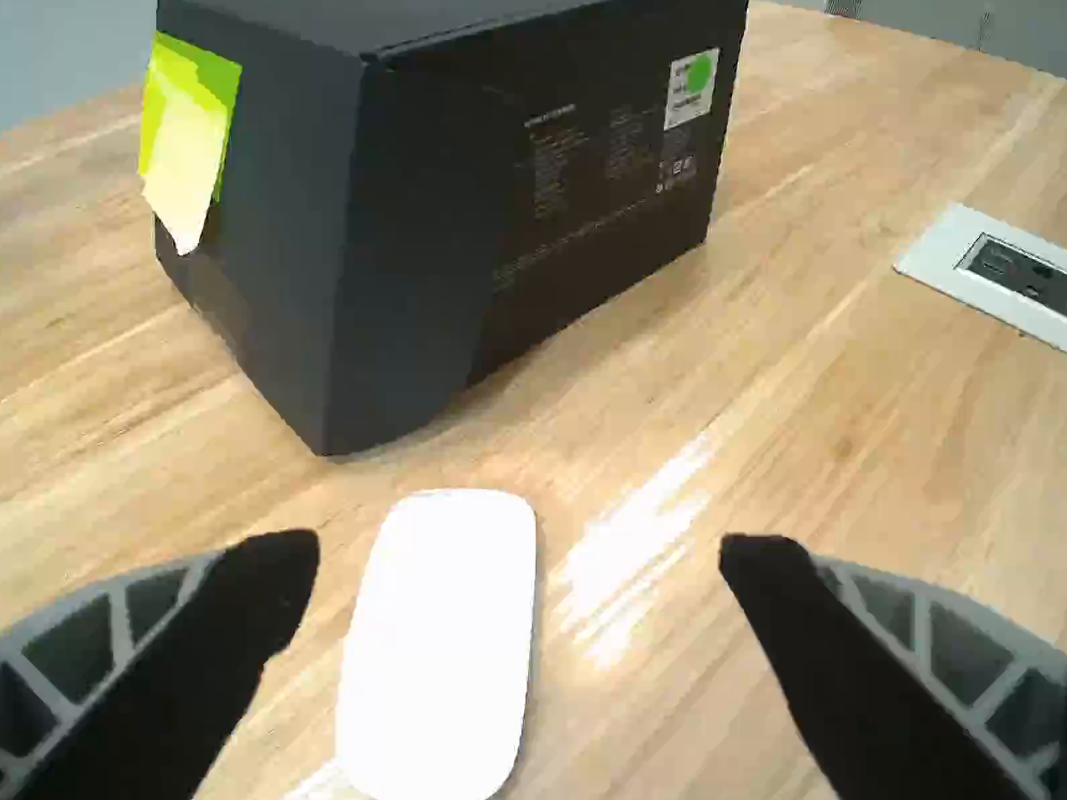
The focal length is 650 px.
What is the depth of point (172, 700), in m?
0.07
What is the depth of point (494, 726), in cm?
18.2
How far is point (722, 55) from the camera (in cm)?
30.7
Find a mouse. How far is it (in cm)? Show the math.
Pixel: (438, 656)
Edges: (346, 633), (534, 662)
Apparent size = √((534 − 346)² + (662 − 633)²) = 190 px
Real size ≈ 6.0 cm
Distance from the camera = focal length × real size / apparent size = 650 × 6.0 / 190 = 20.5 cm
